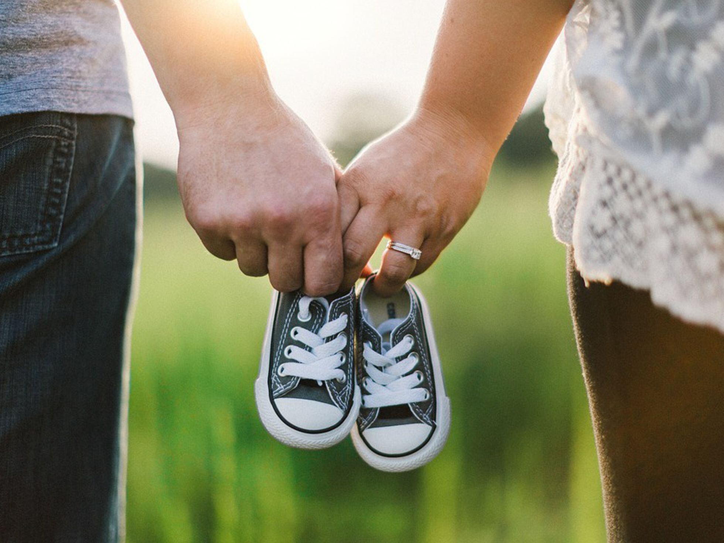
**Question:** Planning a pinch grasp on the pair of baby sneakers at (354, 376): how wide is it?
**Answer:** 11.5 centimetres

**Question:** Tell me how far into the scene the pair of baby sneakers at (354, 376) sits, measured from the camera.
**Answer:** 57.1 centimetres

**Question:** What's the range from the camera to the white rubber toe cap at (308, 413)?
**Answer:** 54.0 centimetres

